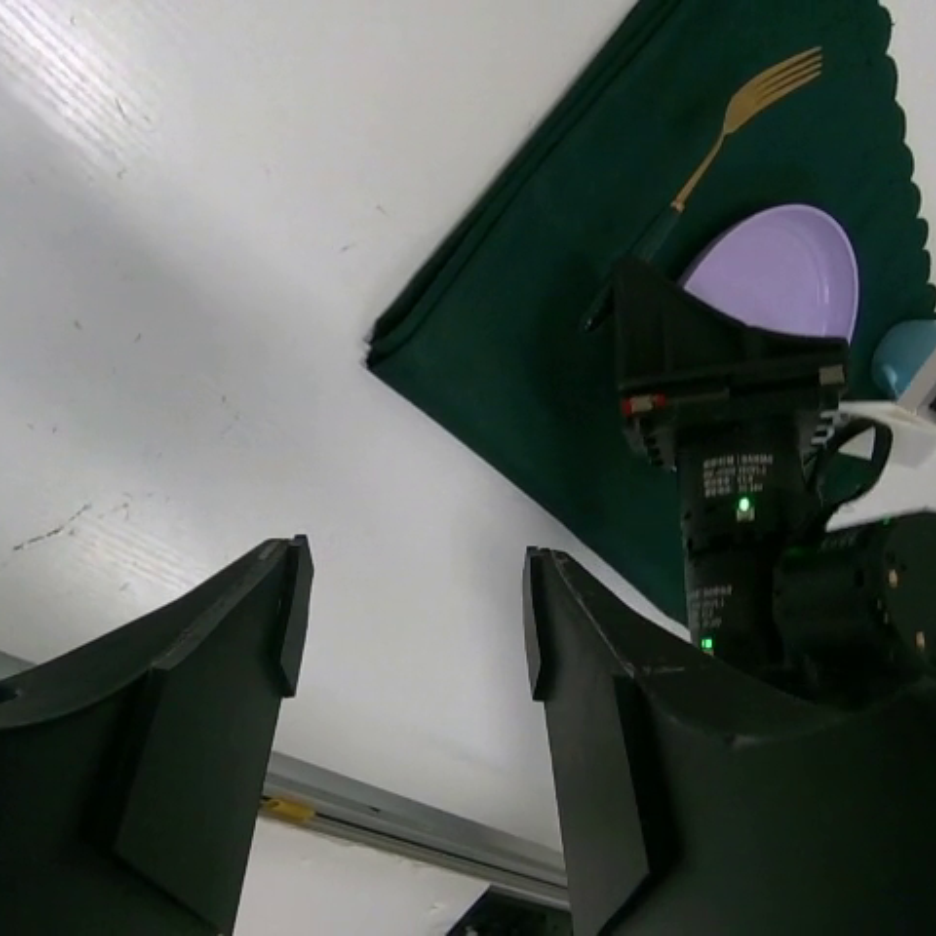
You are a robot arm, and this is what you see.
Input: What lateral correction lines the TCP up with the dark green cloth located at (478, 342)? Tell me briefly.
Output: Estimate: 2.4 centimetres to the right.
Input: How far forward until the jaws are level with the dark green cloth located at (478, 342)? Tell me briefly.
Output: Estimated 24.6 centimetres.
